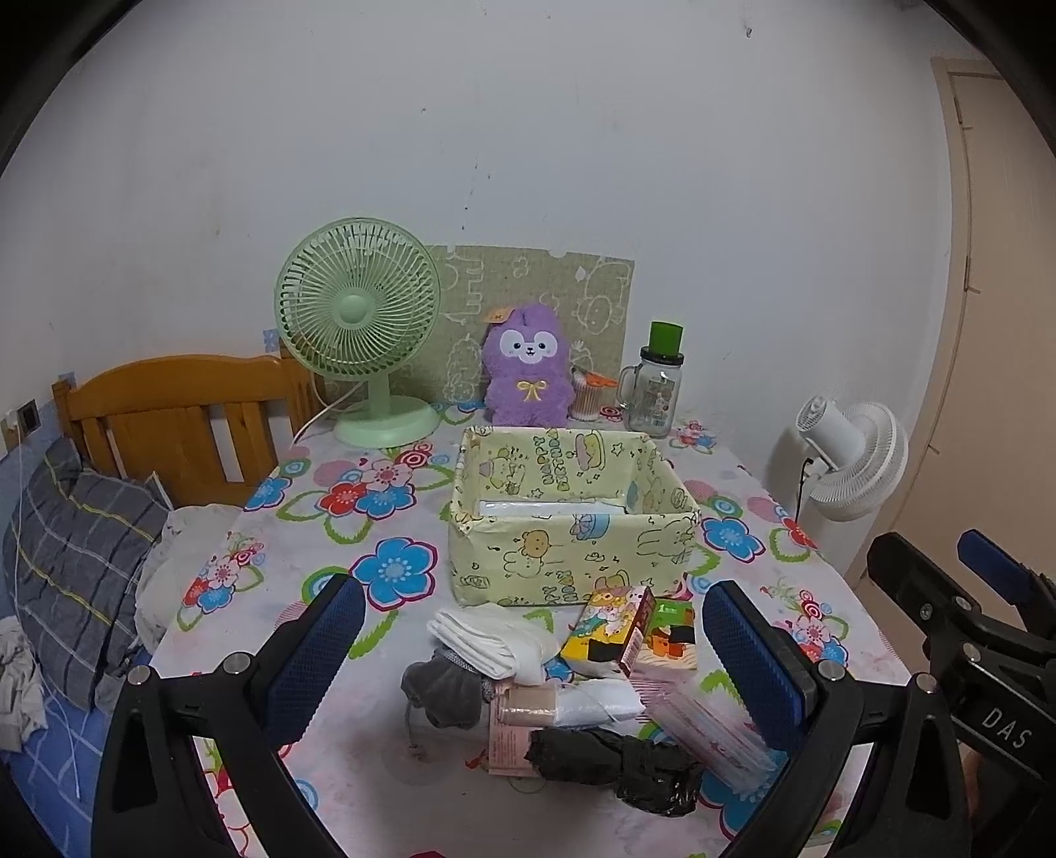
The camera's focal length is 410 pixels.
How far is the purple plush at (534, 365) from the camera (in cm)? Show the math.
Real size ≈ 13.0 cm
Edge pixels: (486, 368), (568, 363)
Size in pixels = √((568 - 486)² + (368 - 363)²) = 82 px
Depth = focal length × real size / size in pixels = 410 × 13.0 / 82 = 65.0 cm
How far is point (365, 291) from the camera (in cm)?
42.0
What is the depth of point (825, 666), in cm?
6.2
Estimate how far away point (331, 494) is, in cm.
45.5
